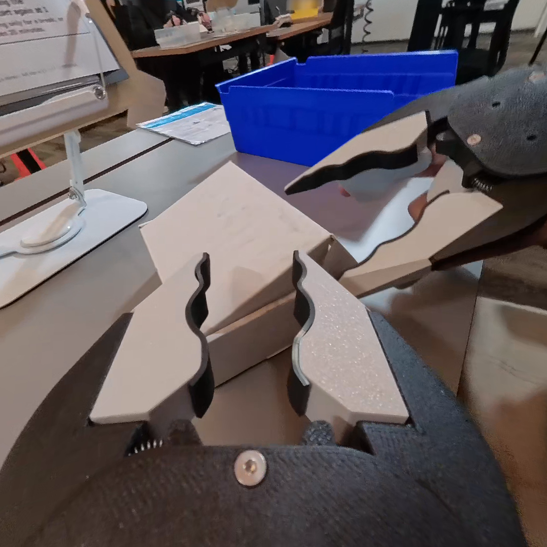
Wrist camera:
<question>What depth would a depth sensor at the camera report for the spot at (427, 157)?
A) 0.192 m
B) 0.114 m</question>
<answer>A)</answer>
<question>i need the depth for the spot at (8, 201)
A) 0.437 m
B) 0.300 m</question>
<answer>A)</answer>
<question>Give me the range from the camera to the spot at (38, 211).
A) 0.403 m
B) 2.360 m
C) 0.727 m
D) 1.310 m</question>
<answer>A)</answer>
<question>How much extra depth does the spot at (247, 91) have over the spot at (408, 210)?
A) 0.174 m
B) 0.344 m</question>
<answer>A)</answer>
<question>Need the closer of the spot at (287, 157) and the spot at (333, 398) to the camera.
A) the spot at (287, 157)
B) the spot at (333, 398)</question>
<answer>B)</answer>
